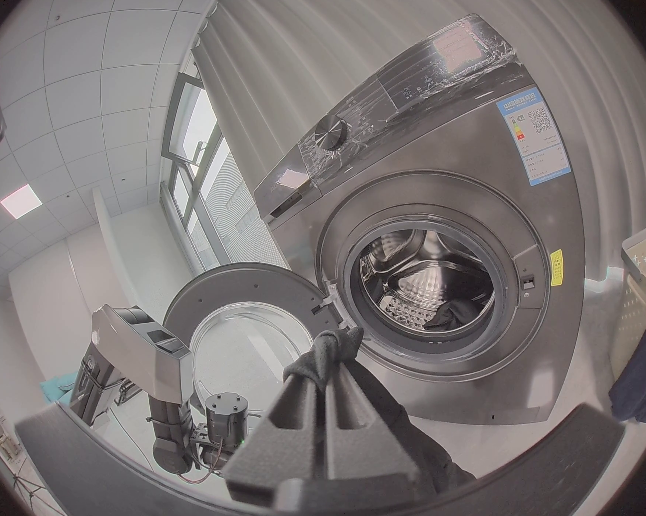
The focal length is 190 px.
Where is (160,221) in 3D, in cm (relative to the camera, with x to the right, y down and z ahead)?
(-320.5, -72.4, 300.1)

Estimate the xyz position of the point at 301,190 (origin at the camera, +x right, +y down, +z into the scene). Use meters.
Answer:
(-0.043, -0.135, 0.368)

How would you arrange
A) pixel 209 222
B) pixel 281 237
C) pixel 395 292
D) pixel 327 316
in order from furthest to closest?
1. pixel 209 222
2. pixel 395 292
3. pixel 281 237
4. pixel 327 316

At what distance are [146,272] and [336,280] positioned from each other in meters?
3.801

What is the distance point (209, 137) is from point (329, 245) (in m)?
2.229

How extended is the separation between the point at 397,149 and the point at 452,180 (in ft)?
0.287

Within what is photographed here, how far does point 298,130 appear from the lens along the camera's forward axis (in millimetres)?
857

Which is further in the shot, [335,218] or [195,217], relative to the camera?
[195,217]

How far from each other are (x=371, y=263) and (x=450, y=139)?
21.91 inches

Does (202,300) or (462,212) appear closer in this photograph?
(462,212)

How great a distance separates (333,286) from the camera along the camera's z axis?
455 millimetres

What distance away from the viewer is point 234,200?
6.405 feet

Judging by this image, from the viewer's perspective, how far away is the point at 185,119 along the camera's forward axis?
179.8 centimetres

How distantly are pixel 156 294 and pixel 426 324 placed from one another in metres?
3.835

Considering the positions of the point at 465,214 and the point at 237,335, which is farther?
the point at 237,335

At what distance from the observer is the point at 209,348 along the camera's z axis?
1.183 feet

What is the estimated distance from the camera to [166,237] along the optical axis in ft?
9.830

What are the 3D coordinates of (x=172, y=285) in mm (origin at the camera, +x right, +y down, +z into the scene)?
(-2684, 497, 2839)

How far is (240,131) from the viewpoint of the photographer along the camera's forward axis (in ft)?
3.553

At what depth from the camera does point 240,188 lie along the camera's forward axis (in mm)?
1808

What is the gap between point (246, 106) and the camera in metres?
0.966

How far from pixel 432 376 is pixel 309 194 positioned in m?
0.496

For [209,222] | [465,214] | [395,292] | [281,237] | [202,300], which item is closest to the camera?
[465,214]
